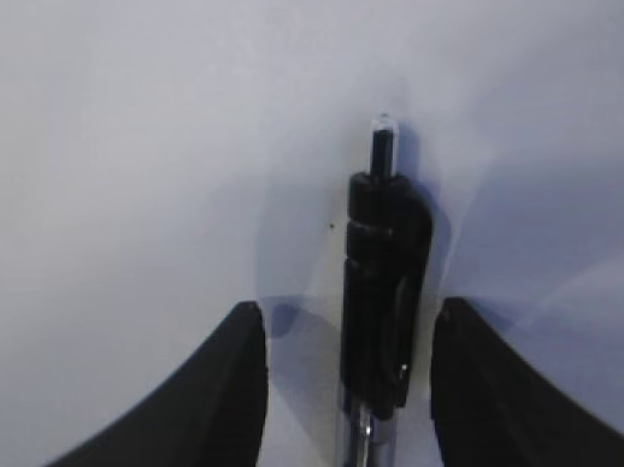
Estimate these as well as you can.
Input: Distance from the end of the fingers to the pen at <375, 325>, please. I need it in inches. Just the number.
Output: 0.4
